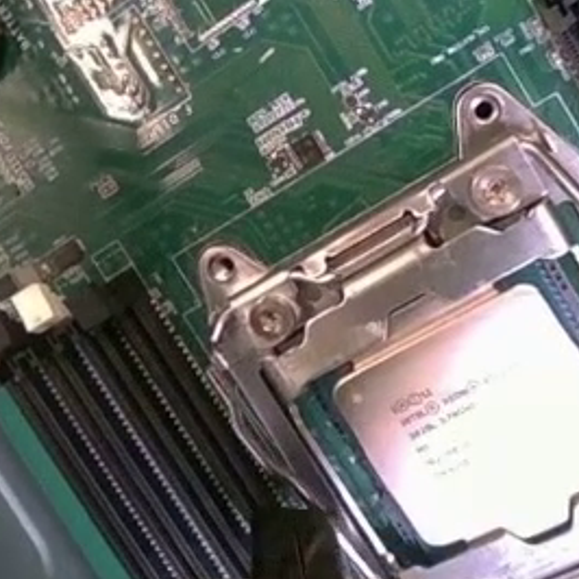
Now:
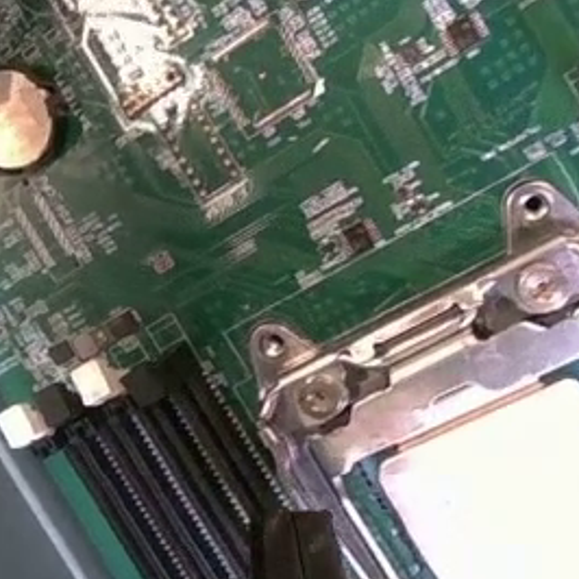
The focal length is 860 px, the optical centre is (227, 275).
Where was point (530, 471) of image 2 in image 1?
[488, 383]
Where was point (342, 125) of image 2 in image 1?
[288, 33]
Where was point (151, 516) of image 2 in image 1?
[101, 456]
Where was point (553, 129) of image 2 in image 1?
[502, 28]
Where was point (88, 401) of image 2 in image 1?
[30, 328]
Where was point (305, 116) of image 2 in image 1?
[250, 26]
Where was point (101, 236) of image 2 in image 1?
[42, 162]
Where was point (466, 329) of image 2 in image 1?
[419, 238]
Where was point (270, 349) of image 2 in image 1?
[220, 273]
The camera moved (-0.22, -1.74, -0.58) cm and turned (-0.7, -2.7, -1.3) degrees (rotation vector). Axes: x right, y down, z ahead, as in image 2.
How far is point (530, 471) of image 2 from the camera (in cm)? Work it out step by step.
Match in image 1: (488, 383)
Lens distortion: small
Without the rotation = (488, 383) rotated by (0.7, 2.7, 1.3) degrees = (530, 380)
Parallax in y = 380 - 471 = -91 px
Pixels from centre = 380 - 275 = 105 px
Depth = (focal length * move down - pixels from centre * move ahead) / parallax = (860 * (-1.74) - 105 * (-0.58)) / (-91) = (-1496.4 - (-60.9)) / (-91) = -1435.5 / (-91) = 15.8 cm
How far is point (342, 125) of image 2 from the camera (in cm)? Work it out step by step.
Match in image 1: (288, 33)
Lens distortion: small
Without the rotation = (288, 33) rotated by (0.7, 2.7, 1.3) degrees = (335, 22)
Parallax in y = 22 - 125 = -103 px
Pixels from centre = 22 - 275 = -253 px
Depth = (focal length * move down - pixels from centre * move ahead) / parallax = (860 * (-1.74) - (-253) * (-0.58)) / (-103) = (-1496.4 - 146.74) / (-103) = -1643.14 / (-103) = 16.0 cm
